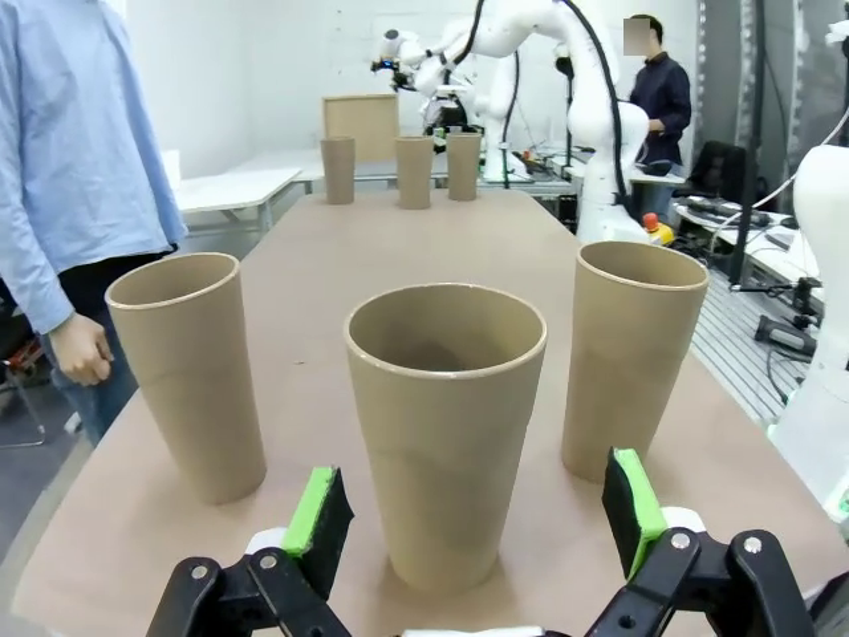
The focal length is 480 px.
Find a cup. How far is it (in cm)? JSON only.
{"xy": [443, 354], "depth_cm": 25.3}
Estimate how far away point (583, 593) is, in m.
0.238
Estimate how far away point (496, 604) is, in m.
0.237
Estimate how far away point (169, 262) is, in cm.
29.4
